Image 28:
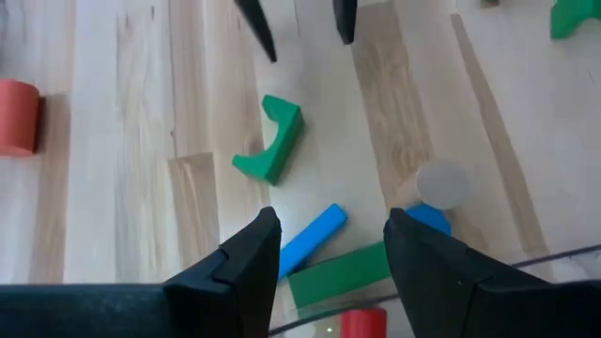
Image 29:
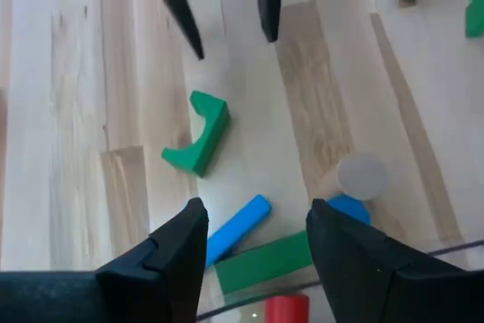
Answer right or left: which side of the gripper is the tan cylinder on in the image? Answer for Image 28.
right

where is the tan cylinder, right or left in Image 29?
right

